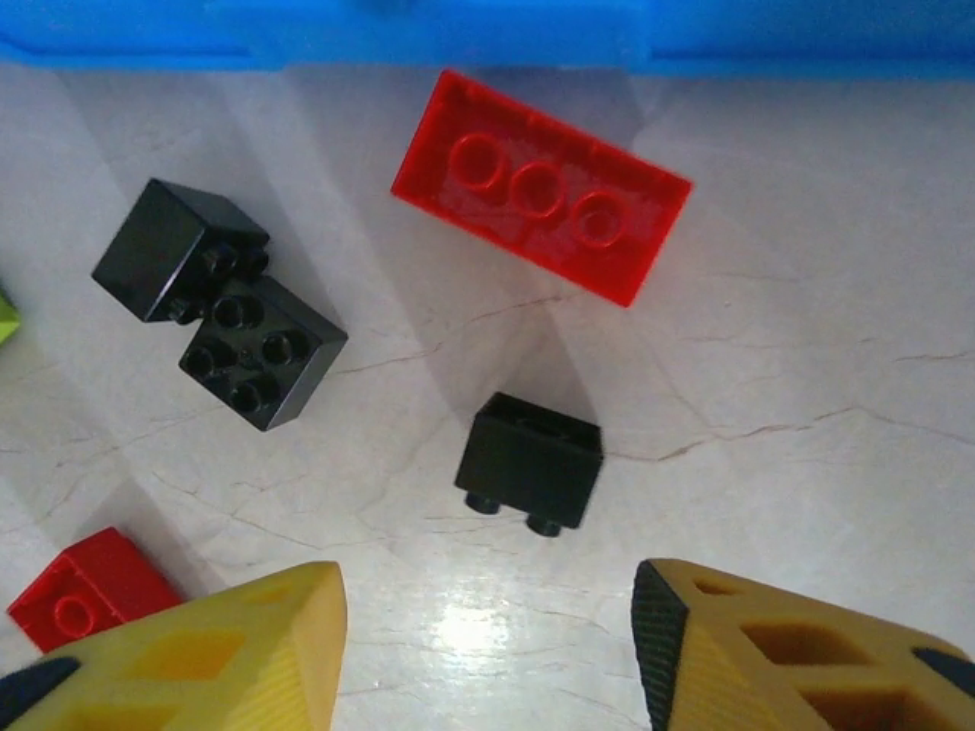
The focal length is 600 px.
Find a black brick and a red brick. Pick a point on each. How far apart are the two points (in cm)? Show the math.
Black brick: at (527, 460), depth ≈ 13.9 cm
Red brick: at (541, 186), depth ≈ 14.2 cm
Offset across the image ≈ 6.5 cm
Depth offset = 14.2 − 13.9 = 0.3 cm
Total distance = √(offset across the image² + depth offset²) = √(6.5² + 0.3²) = 6.5 cm
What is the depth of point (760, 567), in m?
0.164
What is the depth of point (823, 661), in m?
0.069
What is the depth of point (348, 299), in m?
0.174
